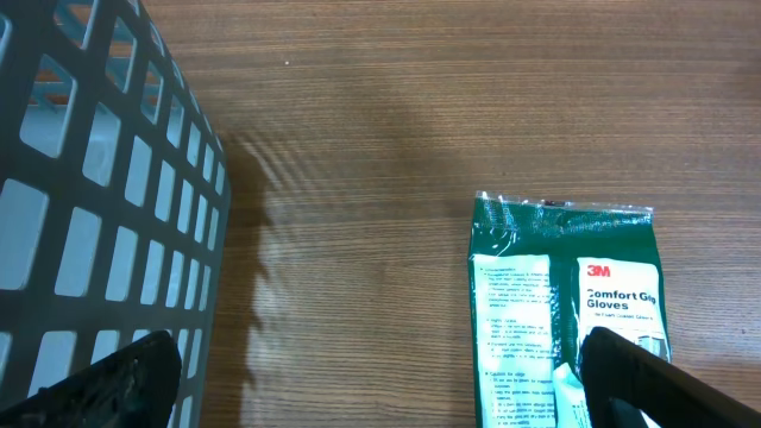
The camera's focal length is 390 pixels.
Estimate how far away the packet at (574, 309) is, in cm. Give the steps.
Real span ≈ 13.2 cm
Edge pixels: (471, 309), (664, 309)
Apparent span = 664 - 471 = 193 px
Depth = focal length * real span / apparent span = 390 * 13.2 / 193 = 26.7 cm
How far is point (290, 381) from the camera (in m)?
0.262
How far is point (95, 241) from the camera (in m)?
0.130
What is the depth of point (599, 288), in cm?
26.2
